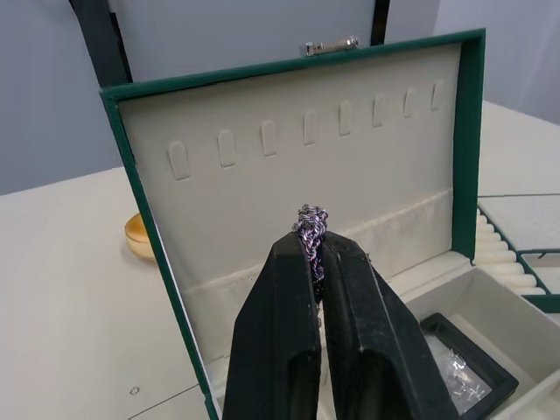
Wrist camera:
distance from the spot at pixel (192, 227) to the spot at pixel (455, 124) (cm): 19.3
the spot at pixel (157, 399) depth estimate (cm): 25.2
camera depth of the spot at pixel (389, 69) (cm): 21.1
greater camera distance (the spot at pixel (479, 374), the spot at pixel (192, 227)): spot at pixel (479, 374)
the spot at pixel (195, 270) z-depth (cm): 19.6
